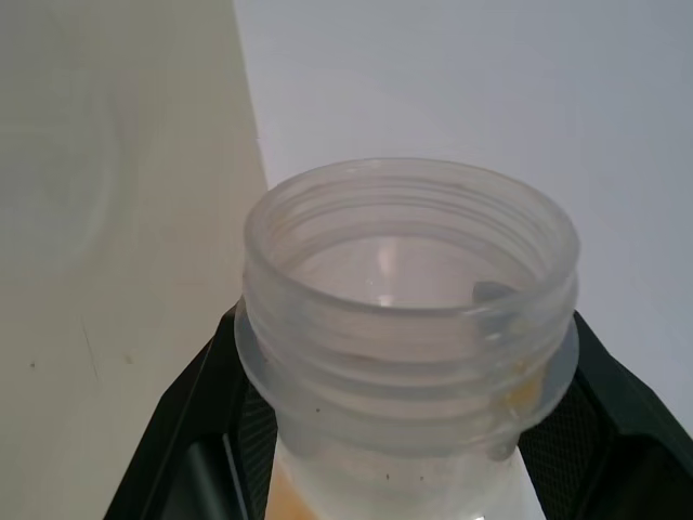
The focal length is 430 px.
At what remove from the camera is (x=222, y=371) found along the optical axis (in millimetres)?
66

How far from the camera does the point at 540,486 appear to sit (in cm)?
7.2

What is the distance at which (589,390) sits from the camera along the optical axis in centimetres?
6.5

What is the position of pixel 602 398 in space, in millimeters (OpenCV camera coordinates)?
(40, 21, 64)

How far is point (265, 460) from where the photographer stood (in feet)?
0.234

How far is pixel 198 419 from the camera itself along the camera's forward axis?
0.061m

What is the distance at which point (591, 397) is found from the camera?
0.212ft

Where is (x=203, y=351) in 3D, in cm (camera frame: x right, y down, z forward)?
(-2.2, 1.5, 7.0)

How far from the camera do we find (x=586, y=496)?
0.213 ft

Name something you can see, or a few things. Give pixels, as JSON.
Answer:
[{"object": "clear wide-mouthed vessel", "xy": [406, 282]}]

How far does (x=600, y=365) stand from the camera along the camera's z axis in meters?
0.068
